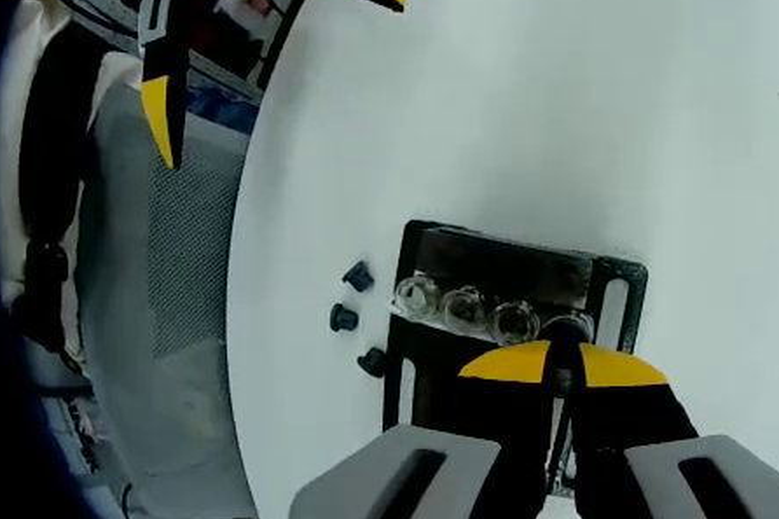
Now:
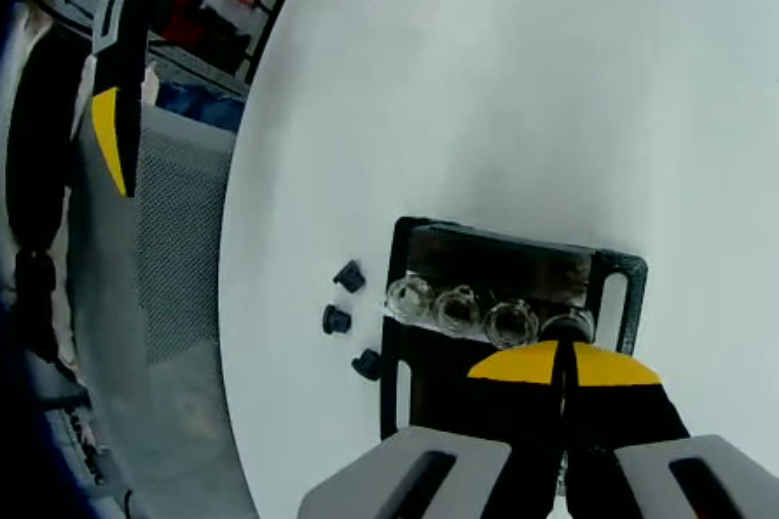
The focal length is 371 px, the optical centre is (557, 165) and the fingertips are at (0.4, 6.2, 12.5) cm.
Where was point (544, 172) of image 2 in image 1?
[548, 180]
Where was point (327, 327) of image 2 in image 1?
[334, 325]
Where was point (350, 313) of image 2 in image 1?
[358, 311]
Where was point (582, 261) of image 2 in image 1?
[584, 265]
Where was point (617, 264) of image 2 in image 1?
[619, 270]
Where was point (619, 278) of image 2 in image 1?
[620, 283]
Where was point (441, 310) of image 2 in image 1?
[446, 309]
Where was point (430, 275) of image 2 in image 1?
[437, 275]
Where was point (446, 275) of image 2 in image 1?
[453, 275]
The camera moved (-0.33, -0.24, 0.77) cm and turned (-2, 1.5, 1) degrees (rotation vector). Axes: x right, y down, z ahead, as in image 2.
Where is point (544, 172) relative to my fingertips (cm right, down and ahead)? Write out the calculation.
In image 1: (548, 180)
Lens distortion: small
Without the rotation = (548, 180) rotated by (2, -1.5, -1) degrees = (538, 167)
Shift in x = 538 − 544 = -6 px, too small to triangulate
Estimated depth ≈ 19.6 cm
Right of the camera = (x − centre x) × depth ÷ focal length = (544 − 557) × 19.6 ÷ 371 = -0.7 cm
Down from the camera = (y − centre y) × depth ÷ focal length = (172 − 165) × 19.6 ÷ 371 = 0.4 cm
From the fingertips = (right, down, depth) − fingertips = (-0.7, 0.4, 19.6) − (0.4, 6.2, 12.5) = (-1.1, -5.8, 7.1) cm
Between the fingers? no
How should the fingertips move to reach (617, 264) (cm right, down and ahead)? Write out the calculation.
In image 1: (619, 270)
Lens distortion: too large to triangulate
Estimated depth ≈ 17.5 cm
Right of the camera = (x − centre x) × depth ÷ focal length = (617 − 557) × 17.5 ÷ 371 = 2.8 cm
Down from the camera = (y − centre y) × depth ÷ focal length = (264 − 165) × 17.5 ÷ 371 = 4.7 cm
From the fingertips = (right, down, depth) − fingertips = (2.8, 4.7, 17.5) − (0.4, 6.2, 12.5) = (2.4, -1.5, 5.0) cm
Between the fingers? no
